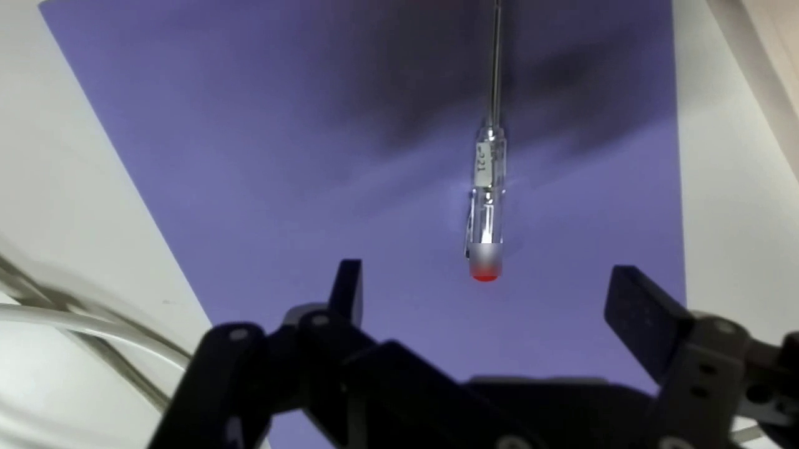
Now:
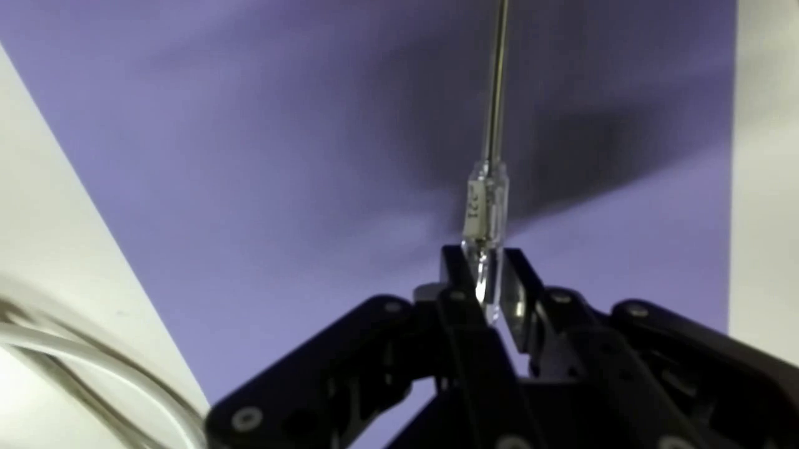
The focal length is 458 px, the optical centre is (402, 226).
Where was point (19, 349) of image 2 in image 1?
[73, 333]
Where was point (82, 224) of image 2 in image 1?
[130, 222]
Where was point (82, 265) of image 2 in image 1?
[130, 259]
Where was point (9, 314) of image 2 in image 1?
[67, 304]
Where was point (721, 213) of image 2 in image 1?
[675, 180]
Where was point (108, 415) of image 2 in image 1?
[155, 392]
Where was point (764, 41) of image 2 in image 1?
[695, 34]
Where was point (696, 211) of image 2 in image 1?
[653, 179]
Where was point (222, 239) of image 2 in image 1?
[252, 228]
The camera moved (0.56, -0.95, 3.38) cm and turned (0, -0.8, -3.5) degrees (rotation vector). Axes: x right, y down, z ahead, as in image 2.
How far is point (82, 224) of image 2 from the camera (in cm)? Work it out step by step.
Same point in image 1: (130, 222)
Lens distortion: small
Without the rotation = (130, 222) rotated by (0, 0.8, 3.5) degrees = (139, 206)
Shift in x = 139 - 82 = 57 px
Pixels from centre = 139 - 402 = -263 px
Depth = (focal length * move right - pixels from centre * move ahead) / shift = (458 * 0.56 - (-263) * 3.38) / 57 = (256.48 - (-888.94)) / 57 = 1145.42 / 57 = 20.1 cm
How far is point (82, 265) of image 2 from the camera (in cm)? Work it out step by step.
Same point in image 1: (130, 259)
Lens distortion: small
Without the rotation = (130, 259) rotated by (0, 0.8, 3.5) degrees = (137, 242)
Shift in x = 137 - 82 = 55 px
Pixels from centre = 137 - 402 = -265 px
Depth = (focal length * move right - pixels from centre * move ahead) / shift = (458 * 0.56 - (-265) * 3.38) / 55 = (256.48 - (-895.7)) / 55 = 1152.18 / 55 = 20.9 cm
